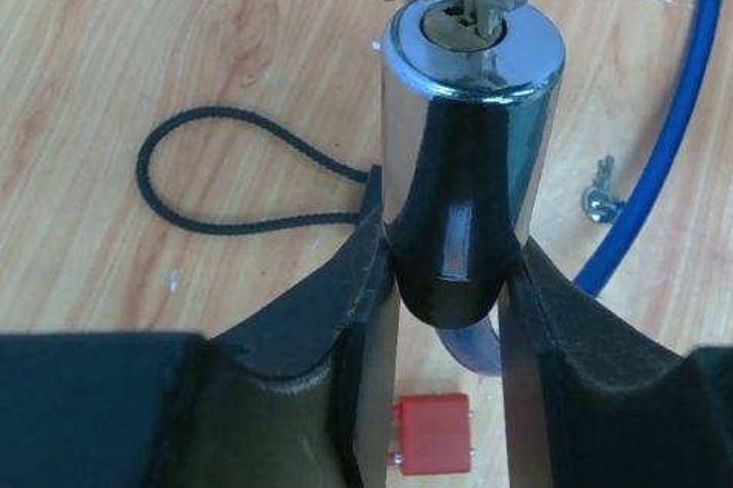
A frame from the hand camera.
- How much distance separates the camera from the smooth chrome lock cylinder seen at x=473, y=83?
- 8.4 centimeters.
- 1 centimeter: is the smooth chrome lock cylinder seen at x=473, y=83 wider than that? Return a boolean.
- True
